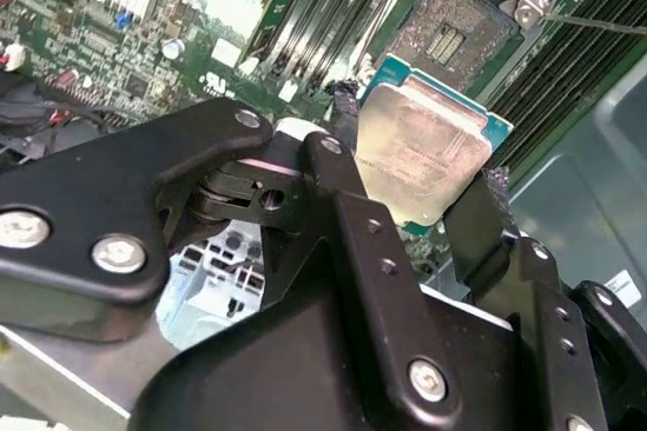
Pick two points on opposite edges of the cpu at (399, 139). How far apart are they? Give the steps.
Real size ≈ 4.2 cm
Endpoints: (358, 115), (469, 182)
Size in pixels = sqrt((469 - 358)^2 + (182 - 115)^2) = 130 px
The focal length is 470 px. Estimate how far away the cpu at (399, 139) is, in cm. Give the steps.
Distance = focal length * real size / size in pixels = 470 * 4.2 / 130 = 15.2 cm
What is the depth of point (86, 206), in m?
0.064
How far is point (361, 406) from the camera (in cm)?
6.1
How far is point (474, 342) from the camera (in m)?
0.084
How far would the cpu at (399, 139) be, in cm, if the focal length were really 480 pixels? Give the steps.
Distance = focal length * real size / size in pixels = 480 * 4.2 / 130 = 15.5 cm
